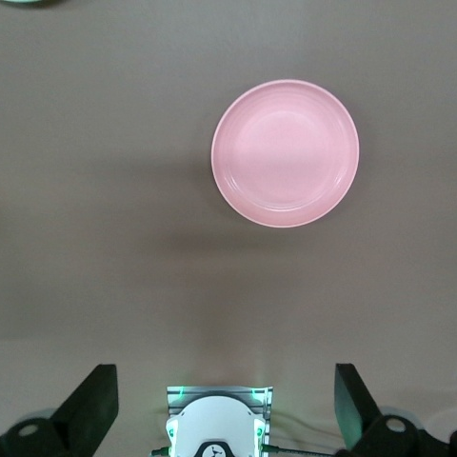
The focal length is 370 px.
sideways and vertical correction to aim the gripper at the pink plate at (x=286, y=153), in cm? Roughly is fine. Leave out the unit. Positive means right and down.
[6, -14]
How far should I advance the hand so its fingertips are level with the pink plate, in cm? Roughly is fine. Leave out the unit.
36
